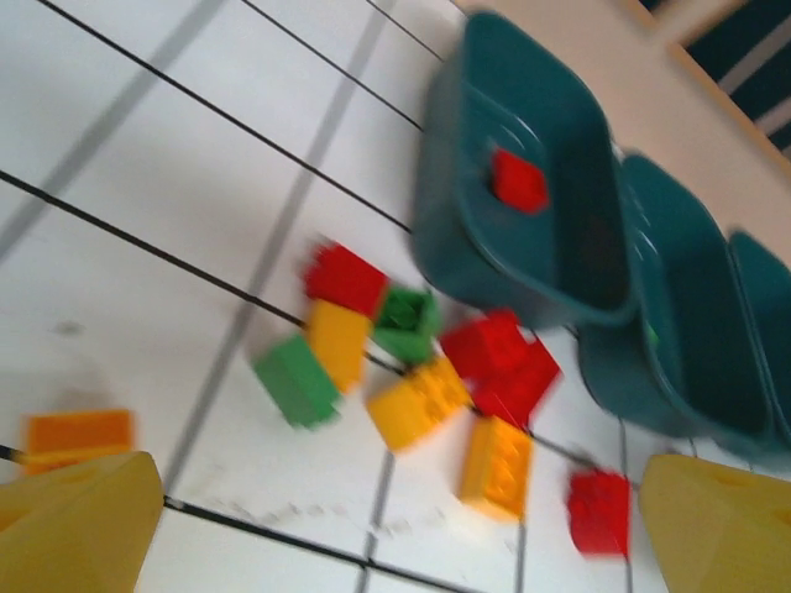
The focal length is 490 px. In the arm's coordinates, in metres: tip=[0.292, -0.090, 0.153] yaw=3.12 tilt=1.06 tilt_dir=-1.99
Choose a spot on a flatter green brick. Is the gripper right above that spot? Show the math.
Flatter green brick: at (289, 371)
Going straight down, the gripper lands at: (198, 516)
Error right in the picture ~ 0.021 m
Error up in the picture ~ 0.058 m
Picture right, in the arm's axes = (cos(yaw), sin(yaw)) = (cos(3.12), sin(3.12)) = (-1.000, 0.022)
Picture up, in the arm's axes = (-sin(yaw), cos(yaw)) = (-0.022, -1.000)
Move = error right * picture right + error up * picture up = 0.021 * (-1.000, 0.022) + 0.058 * (-0.022, -1.000) = (-0.022, -0.058) m
New position = tip + move = (0.292, -0.090) + (-0.022, -0.058) = (0.270, -0.148) m
Length of the move = sqrt((-0.022)**2 + (-0.058)**2) = 0.062 m
Lined up (within 0.02 m)? 0.062 >= 0.02, so no
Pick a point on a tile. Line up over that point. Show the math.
Tile: at (179, 178)
Going straight down, the gripper lands at: (198, 516)
Error right in the picture ~ -0.038 m
Error up in the picture ~ 0.160 m
Picture right, in the arm's axes = (cos(yaw), sin(yaw)) = (cos(3.12), sin(3.12)) = (-1.000, 0.022)
Picture up, in the arm's axes = (-sin(yaw), cos(yaw)) = (-0.022, -1.000)
Move = error right * picture right + error up * picture up = -0.038 * (-1.000, 0.022) + 0.160 * (-0.022, -1.000) = (0.034, -0.161) m
New position = tip + move = (0.292, -0.090) + (0.034, -0.161) = (0.326, -0.251) m
Length of the move = sqrt(0.034**2 + (-0.161)**2) = 0.165 m
Lined up already (within 0.02 m)? 0.165 >= 0.02, so no
